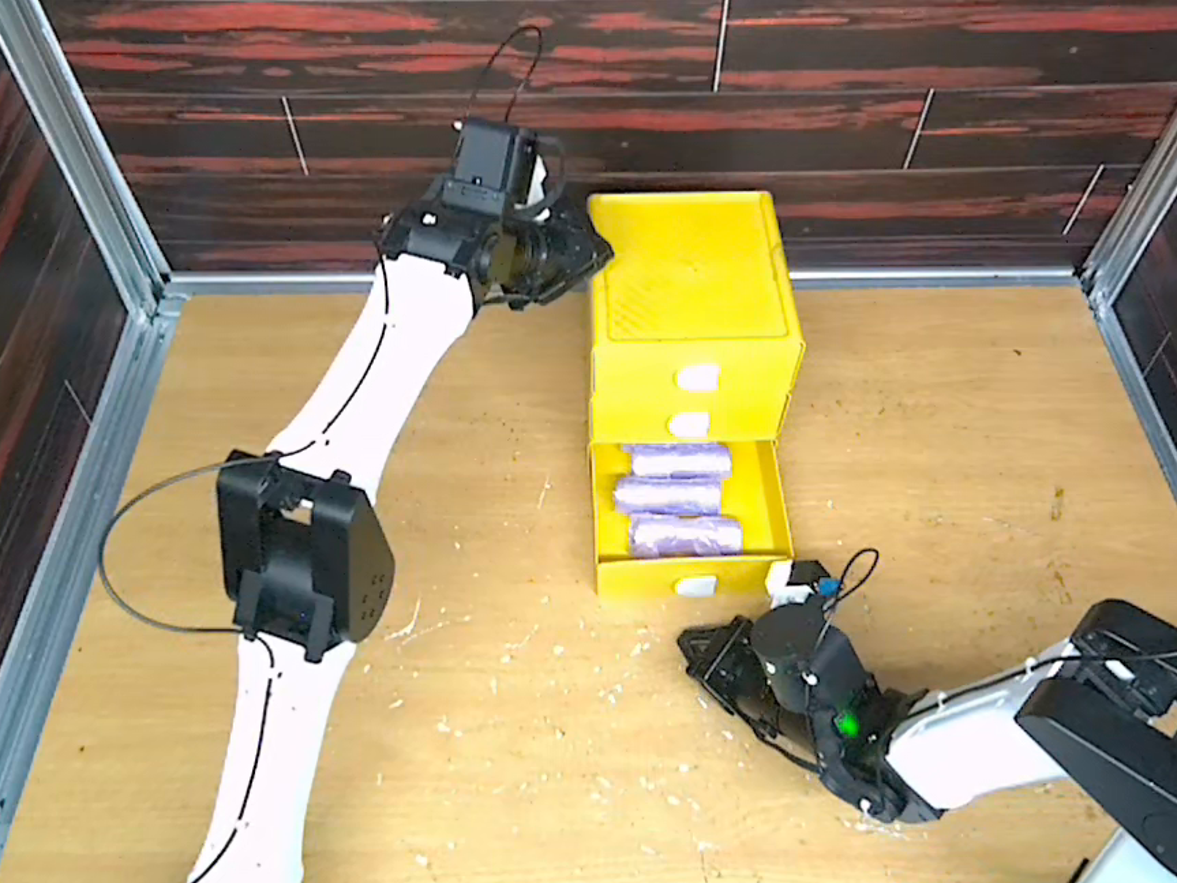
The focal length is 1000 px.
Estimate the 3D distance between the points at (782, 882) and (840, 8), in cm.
78.9
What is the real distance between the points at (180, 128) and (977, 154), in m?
0.878
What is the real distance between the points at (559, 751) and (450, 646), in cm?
14.3
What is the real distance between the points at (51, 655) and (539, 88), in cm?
73.7
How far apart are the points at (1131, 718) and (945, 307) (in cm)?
78.7
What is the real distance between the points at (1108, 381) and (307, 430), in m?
0.934
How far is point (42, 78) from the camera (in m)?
1.007
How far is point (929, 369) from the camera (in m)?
1.155
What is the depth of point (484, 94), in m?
1.046
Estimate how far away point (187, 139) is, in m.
1.115
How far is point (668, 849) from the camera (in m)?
0.825
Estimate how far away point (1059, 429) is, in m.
1.103
